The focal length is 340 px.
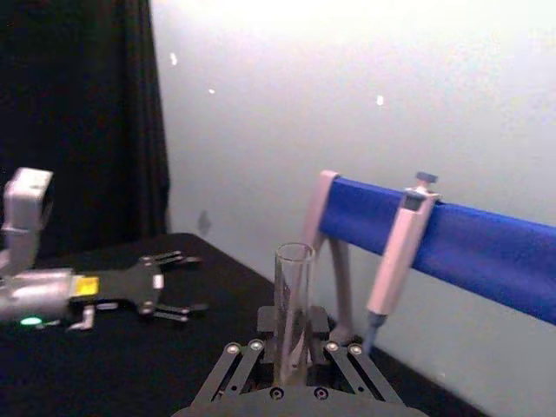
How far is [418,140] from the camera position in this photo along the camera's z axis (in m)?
0.427

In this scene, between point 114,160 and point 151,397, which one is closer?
point 151,397

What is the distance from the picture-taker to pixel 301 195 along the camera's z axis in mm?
610

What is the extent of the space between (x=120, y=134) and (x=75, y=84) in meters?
0.160

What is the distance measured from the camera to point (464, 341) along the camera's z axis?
423mm

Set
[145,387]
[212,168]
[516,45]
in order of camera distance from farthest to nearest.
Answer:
[212,168] > [145,387] > [516,45]

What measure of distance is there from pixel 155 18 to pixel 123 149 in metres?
0.367

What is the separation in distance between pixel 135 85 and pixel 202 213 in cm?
40.0

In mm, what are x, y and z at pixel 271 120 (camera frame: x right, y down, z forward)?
(-8, -164, 633)

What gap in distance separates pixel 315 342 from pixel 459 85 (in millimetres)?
361

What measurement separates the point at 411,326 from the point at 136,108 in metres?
0.857

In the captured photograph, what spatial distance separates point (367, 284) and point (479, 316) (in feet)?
0.518

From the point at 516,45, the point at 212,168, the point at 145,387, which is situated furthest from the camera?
the point at 212,168

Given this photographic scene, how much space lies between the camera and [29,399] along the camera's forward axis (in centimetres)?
39.8

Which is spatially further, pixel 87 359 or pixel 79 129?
pixel 79 129

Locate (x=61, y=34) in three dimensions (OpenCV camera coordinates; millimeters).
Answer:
(-516, -420, 814)

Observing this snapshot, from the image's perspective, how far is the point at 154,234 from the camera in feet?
3.398

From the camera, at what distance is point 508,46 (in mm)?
339

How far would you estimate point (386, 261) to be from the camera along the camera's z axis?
312 mm

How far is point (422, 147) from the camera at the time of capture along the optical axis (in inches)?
16.67

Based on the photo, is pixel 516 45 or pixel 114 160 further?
pixel 114 160

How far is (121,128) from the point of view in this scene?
951mm

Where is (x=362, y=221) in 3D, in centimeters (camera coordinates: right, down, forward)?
(9.4, 1.4, 37.1)
